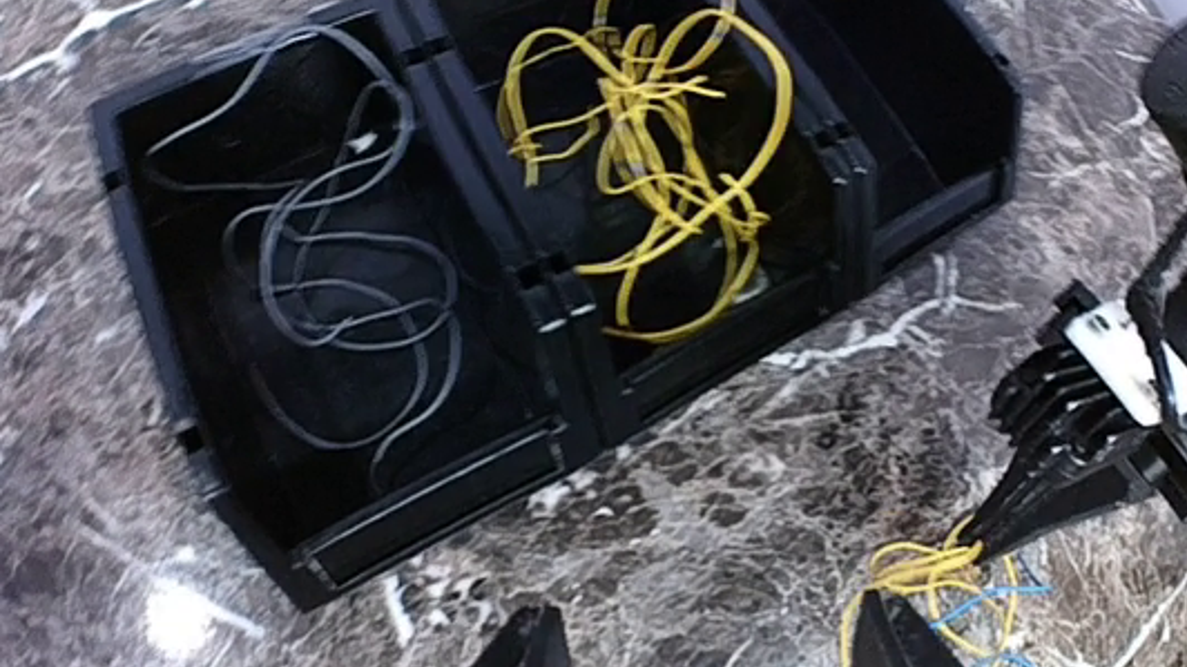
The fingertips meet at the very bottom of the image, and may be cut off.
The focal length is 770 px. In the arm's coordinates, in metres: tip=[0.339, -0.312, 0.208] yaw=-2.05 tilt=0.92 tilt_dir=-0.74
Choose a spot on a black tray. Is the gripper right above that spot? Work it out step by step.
Black tray: pixel (425, 487)
Where the gripper would land: (543, 603)
Gap right in the image ≈ -0.045 m
Gap up in the image ≈ 0.035 m
Image right, in the arm's axes = (cos(yaw), sin(yaw)) = (cos(-2.05), sin(-2.05)) = (-0.461, -0.887)
Image up, in the arm's axes = (-sin(yaw), cos(yaw)) = (0.887, -0.461)
Move = gap right × image right + gap up × image up = -0.045 × (-0.461, -0.887) + 0.035 × (0.887, -0.461) = (0.052, 0.024) m
Target = tip + move = (0.339, -0.312) + (0.052, 0.024) = (0.391, -0.288) m
Distance to move = √(0.052² + 0.024²) = 0.057 m
Lined up (within 0.02 m)? 0.057 ≥ 0.02, so no
